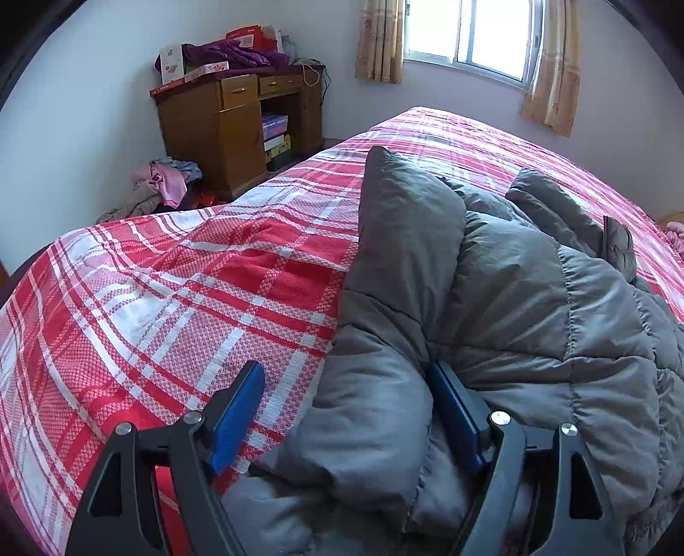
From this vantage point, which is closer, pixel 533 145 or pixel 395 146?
pixel 395 146

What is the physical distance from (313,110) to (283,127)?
0.353 metres

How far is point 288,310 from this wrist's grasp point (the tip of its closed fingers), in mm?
41

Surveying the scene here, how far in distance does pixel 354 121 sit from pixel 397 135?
169.9cm

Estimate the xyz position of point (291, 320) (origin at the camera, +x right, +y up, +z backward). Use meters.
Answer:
(-0.028, -0.014, -0.138)

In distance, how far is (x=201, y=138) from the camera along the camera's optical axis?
1039 mm

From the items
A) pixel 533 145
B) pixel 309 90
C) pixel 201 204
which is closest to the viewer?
pixel 533 145

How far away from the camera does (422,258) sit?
0.357 ft

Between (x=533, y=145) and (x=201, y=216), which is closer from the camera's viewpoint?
(x=201, y=216)

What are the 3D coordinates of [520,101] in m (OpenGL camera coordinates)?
(1.230, 1.348, -1.148)

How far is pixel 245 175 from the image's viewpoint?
1288 mm

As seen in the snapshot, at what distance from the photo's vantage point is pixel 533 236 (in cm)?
11.3

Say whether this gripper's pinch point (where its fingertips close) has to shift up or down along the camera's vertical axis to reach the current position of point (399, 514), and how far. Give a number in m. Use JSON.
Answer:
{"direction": "down", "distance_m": 0.032}

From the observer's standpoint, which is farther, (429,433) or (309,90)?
(309,90)

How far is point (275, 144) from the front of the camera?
58.46 inches

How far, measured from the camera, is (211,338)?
4.98 inches

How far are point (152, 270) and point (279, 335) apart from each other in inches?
5.32

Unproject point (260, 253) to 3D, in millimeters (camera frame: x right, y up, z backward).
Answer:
(-56, 27, -168)

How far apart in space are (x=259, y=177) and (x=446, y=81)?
1458 mm

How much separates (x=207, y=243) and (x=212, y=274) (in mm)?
53

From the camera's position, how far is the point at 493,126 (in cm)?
137.3

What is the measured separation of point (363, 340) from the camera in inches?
3.83

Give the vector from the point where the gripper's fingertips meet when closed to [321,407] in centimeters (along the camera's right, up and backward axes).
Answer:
(-0.8, -0.4, 4.6)

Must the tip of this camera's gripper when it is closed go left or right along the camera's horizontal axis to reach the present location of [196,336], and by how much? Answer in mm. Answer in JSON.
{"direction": "left", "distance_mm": 80}

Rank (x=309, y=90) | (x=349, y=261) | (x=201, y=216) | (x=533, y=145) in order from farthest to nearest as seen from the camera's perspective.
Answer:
(x=309, y=90)
(x=533, y=145)
(x=201, y=216)
(x=349, y=261)

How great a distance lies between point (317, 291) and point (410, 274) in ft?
0.205

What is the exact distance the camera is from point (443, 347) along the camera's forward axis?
4.29 inches
